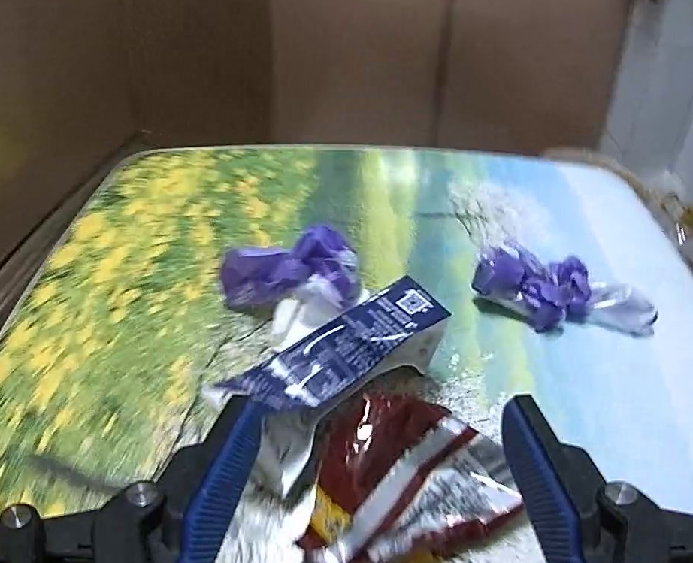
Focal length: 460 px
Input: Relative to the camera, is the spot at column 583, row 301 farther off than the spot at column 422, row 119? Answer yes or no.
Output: No
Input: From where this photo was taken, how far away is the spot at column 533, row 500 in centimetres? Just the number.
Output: 8.6
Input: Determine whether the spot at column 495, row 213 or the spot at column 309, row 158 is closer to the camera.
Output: spot at column 495, row 213
